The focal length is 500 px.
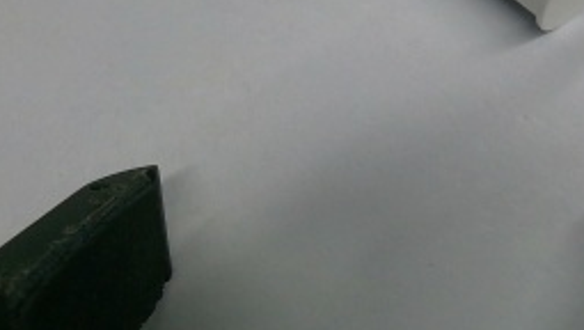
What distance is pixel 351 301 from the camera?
0.323 feet

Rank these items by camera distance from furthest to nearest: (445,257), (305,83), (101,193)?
(305,83), (445,257), (101,193)

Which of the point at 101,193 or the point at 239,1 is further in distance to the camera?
the point at 239,1

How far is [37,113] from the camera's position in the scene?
126mm

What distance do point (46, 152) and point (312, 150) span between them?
0.06 meters

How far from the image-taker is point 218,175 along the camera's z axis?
0.11 m

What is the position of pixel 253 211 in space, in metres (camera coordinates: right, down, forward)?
(-0.008, 0.010, 0.109)

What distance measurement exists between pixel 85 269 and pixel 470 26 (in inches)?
4.00

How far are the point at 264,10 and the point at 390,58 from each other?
36 millimetres

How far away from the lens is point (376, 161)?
0.11 meters

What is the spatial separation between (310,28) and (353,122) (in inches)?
1.16

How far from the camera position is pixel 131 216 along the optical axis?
7.9 cm

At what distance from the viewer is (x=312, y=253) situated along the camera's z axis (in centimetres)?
10.3

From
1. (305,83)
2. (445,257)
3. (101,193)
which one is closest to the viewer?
(101,193)

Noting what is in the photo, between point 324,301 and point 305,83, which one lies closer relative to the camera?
point 324,301

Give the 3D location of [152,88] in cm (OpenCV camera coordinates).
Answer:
(-3.3, -1.9, 12.5)

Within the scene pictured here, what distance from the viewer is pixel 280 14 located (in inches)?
5.11

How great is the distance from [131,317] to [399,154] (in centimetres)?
6.2

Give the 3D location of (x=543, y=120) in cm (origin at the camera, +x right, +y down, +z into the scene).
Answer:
(5.8, -1.0, 10.8)

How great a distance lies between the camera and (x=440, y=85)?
0.12 metres

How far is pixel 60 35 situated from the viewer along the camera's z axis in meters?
0.14

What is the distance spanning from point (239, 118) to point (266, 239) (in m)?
0.03
